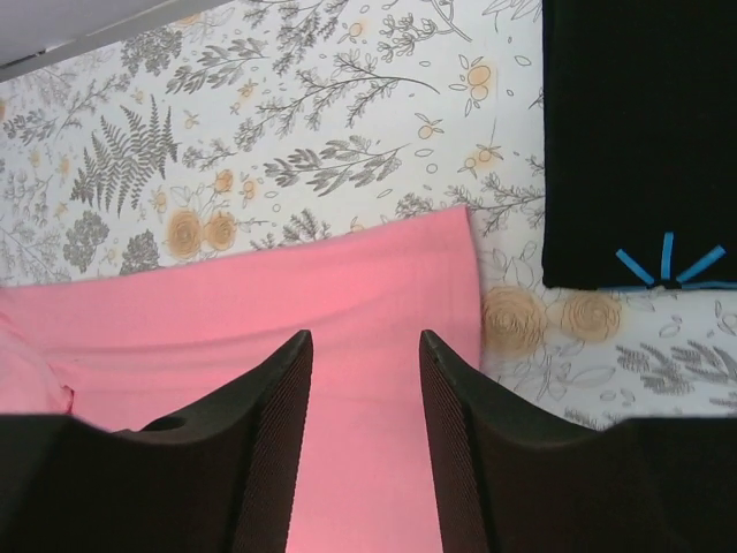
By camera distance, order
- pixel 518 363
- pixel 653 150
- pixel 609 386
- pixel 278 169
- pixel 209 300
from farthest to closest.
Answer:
pixel 209 300 > pixel 278 169 > pixel 518 363 > pixel 609 386 > pixel 653 150

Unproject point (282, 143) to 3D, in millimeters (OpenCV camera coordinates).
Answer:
(-61, -98, 319)

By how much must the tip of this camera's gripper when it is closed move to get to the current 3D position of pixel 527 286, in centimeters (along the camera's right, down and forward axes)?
(8.6, -1.7, 9.1)

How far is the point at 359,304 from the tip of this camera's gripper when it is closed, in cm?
13.6

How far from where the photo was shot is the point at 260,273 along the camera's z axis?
325 millimetres

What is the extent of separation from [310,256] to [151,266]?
0.166m

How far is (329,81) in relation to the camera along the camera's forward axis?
0.991 ft

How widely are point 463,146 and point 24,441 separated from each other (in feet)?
0.835

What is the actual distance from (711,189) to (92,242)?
0.469 metres

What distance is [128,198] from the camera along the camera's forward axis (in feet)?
1.314

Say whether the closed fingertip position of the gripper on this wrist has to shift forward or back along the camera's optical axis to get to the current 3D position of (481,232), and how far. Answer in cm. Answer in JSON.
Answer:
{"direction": "forward", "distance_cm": 10.3}

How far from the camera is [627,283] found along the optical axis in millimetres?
203

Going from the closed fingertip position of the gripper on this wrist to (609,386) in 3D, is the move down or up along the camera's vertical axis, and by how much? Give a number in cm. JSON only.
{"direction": "down", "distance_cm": 3.2}

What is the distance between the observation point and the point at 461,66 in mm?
260

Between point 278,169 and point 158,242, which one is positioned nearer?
point 278,169

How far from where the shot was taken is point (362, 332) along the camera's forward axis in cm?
28.4

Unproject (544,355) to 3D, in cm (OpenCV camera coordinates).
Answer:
(9.1, 3.8, 23.5)

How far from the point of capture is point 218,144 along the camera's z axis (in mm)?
349

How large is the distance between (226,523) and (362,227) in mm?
235

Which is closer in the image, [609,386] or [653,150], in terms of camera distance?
[653,150]

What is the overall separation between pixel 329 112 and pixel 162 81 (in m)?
0.180

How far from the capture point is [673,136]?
19.5 centimetres

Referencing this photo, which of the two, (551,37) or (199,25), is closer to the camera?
(551,37)

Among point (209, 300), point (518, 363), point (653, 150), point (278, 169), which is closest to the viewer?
point (653, 150)

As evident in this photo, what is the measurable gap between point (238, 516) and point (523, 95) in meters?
0.245

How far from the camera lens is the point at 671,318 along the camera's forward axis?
0.209 meters

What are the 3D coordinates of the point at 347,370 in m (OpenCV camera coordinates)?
(-0.014, 0.056, 0.289)
